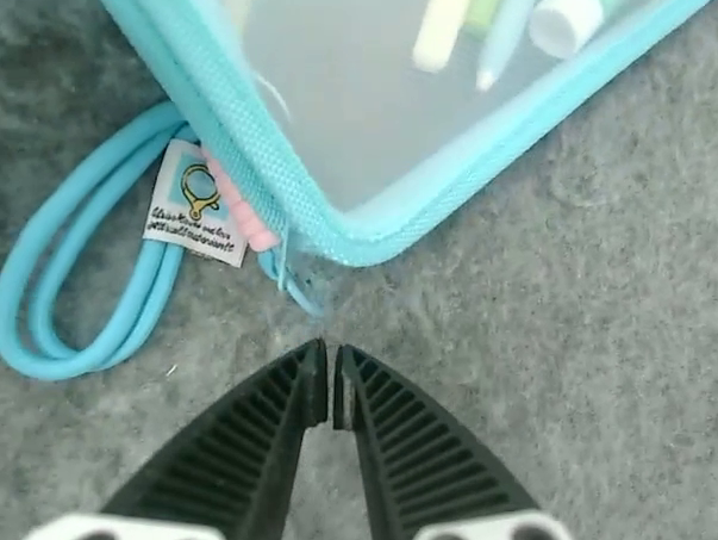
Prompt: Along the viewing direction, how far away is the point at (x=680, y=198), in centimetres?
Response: Roughly 20.9 centimetres.

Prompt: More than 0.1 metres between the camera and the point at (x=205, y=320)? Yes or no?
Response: yes

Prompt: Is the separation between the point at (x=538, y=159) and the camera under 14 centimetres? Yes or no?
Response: no

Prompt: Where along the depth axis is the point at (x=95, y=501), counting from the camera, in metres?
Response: Looks like 0.161 metres.

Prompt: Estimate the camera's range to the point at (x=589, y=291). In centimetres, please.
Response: 20.2 centimetres.

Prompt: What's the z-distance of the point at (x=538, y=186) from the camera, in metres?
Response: Roughly 0.191 metres from the viewpoint.

